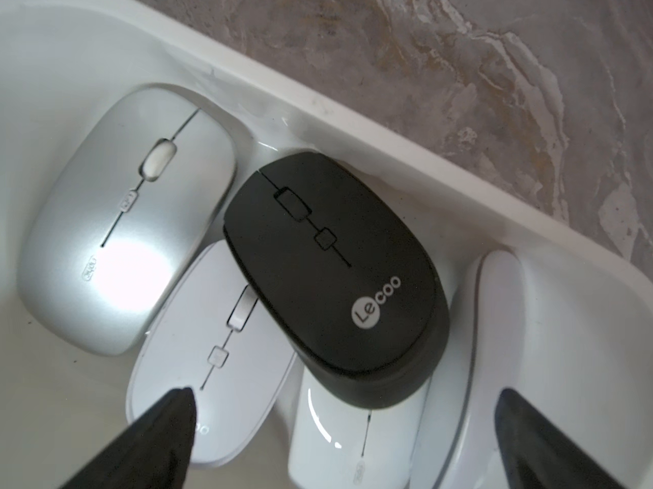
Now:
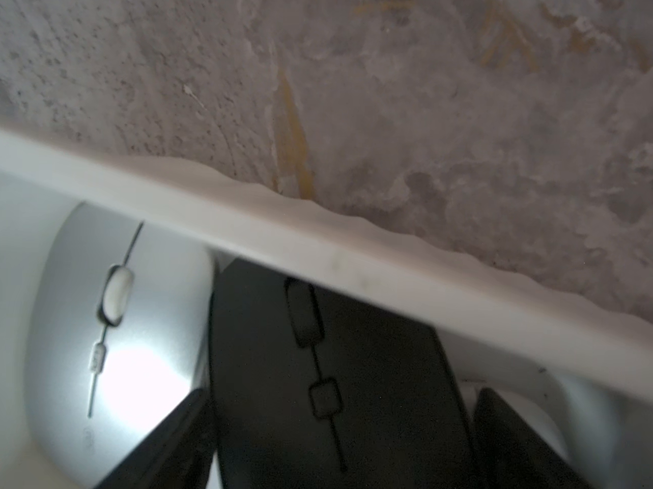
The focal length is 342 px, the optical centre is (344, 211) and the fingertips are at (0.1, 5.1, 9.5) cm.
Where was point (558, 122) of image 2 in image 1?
[420, 108]
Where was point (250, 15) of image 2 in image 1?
[230, 10]
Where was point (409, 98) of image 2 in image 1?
[333, 81]
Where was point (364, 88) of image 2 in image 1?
[304, 71]
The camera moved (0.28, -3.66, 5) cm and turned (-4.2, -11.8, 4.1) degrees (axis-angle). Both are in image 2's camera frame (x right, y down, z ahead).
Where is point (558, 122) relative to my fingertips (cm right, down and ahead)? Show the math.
Same point in image 1: (420, 108)
Lens distortion: small
Corrected for the turn = (420, 108) rotated by (4.2, 11.8, -4.1) degrees = (492, 63)
Parallax in x = 492 - 558 = -66 px
Pixels from centre = 492 - 344 = 148 px
Depth = (focal length * move right - pixels from centre * move ahead) / parallax = (342 * 0.28 - 148 * 5) / (-66) = (95.76 - 740) / (-66) = -644.24 / (-66) = 9.8 cm
Right of the camera = (x - centre x) * depth / focal length = (558 - 344) * 9.8 / 342 = 6.1 cm
Down from the camera = (y - centre y) * depth / focal length = (122 - 211) * 9.8 / 342 = -2.6 cm
From the fingertips = (right, down, depth) - fingertips = (6.1, -2.6, 9.8) - (0.1, 5.1, 9.5) = (6.0, -7.7, 0.3) cm
If I closed now, would that point be between the fingertips? no
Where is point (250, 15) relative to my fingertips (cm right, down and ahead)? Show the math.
Same point in image 1: (230, 10)
Lens distortion: small
Corrected for the turn = (230, 10) rotated by (4.2, 11.8, -4.1) degrees = (286, -8)
Parallax in x = 286 - 250 = 36 px
Pixels from centre = 286 - 344 = -58 px
Depth = (focal length * move right - pixels from centre * move ahead) / parallax = (342 * 0.28 - (-58) * 5) / 36 = (95.76 - (-290)) / 36 = 385.76 / 36 = 10.7 cm
Right of the camera: about -3.0 cm
Down from the camera: about -5.7 cm
From the fingertips = (right, down, depth) - fingertips = (-3.0, -5.7, 10.7) - (0.1, 5.1, 9.5) = (-3.1, -10.8, 1.2) cm
If I closed now, would that point be between the fingertips? no
